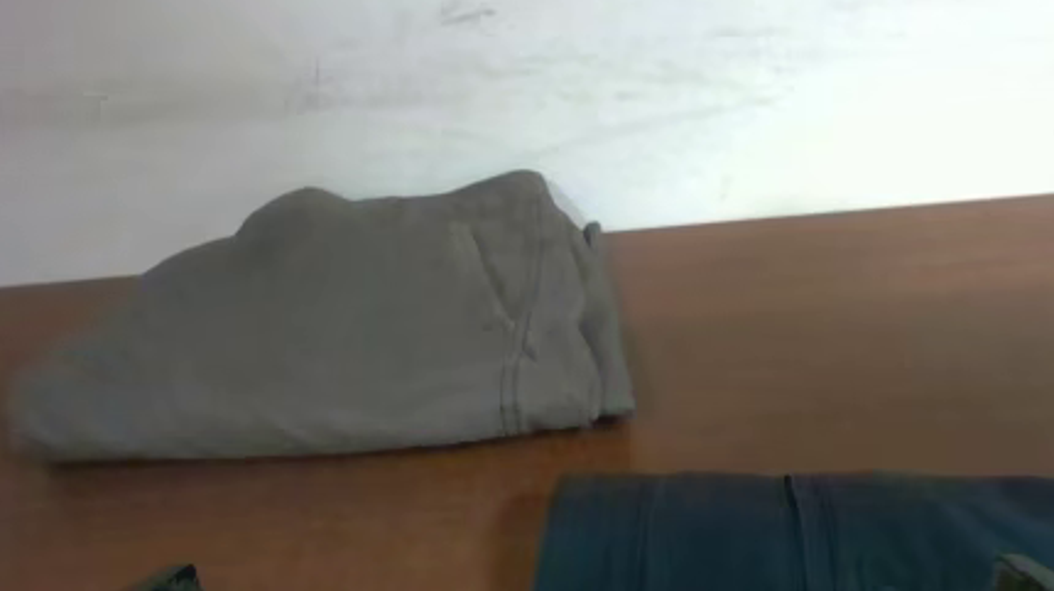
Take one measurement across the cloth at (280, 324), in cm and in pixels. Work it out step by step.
True size ≈ 31.2 cm
Endpoints: (66, 342), (614, 297)
Size in pixels = √((614 - 66)² + (342 - 297)²) = 550 px
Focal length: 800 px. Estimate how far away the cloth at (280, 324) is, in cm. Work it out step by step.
Depth = focal length · true size / size in pixels = 800 · 31.2 / 550 = 45.4 cm
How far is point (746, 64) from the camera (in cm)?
58.3
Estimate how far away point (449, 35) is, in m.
0.559
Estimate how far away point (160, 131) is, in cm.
57.3
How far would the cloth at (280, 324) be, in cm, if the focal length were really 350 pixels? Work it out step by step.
Depth = focal length · true size / size in pixels = 350 · 31.2 / 550 = 19.9 cm
